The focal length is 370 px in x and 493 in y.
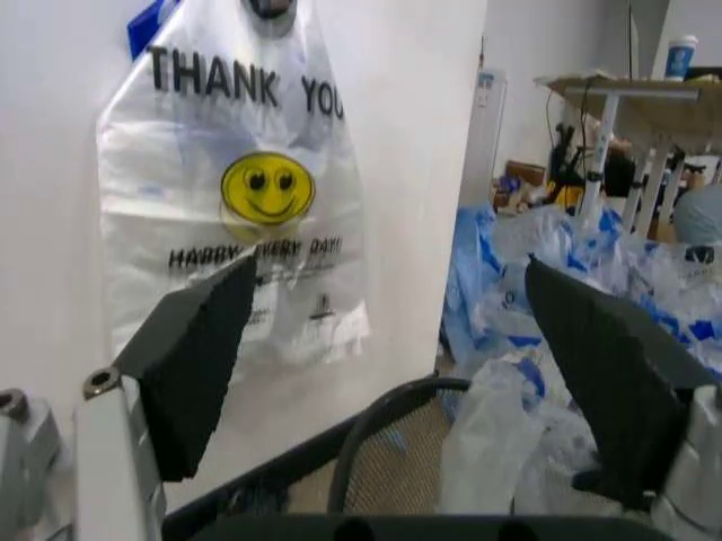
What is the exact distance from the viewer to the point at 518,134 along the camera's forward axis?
3.686 meters

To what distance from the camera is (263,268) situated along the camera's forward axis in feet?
1.415

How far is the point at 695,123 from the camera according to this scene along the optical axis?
1.661 m

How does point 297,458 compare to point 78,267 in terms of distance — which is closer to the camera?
point 78,267

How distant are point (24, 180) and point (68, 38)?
99 millimetres

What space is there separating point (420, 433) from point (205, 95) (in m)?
0.630

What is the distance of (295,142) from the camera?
0.429m

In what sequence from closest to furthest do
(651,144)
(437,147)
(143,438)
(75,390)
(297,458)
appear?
(143,438) → (75,390) → (297,458) → (437,147) → (651,144)

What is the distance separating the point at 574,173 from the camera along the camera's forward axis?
3.176 metres

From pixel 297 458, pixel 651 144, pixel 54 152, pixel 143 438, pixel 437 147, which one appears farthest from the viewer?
pixel 651 144

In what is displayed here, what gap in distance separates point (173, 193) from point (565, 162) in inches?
146.09

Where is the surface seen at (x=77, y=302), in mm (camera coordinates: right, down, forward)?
(-272, 22, 354)

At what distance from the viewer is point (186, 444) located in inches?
3.38

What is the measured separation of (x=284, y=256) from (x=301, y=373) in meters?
0.188

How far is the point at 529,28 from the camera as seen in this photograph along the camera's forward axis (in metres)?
3.481

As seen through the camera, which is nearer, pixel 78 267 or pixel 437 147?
pixel 78 267

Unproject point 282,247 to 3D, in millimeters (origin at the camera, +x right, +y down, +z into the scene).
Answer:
(-90, -22, 440)

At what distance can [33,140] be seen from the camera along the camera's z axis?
31.0 cm

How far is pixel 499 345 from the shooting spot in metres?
0.884

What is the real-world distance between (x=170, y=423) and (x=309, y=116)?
0.394 metres

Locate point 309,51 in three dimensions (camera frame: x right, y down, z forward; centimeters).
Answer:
(-5.6, -19.5, 43.0)

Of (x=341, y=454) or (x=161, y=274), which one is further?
(x=341, y=454)

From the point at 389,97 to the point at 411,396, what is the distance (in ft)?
1.596
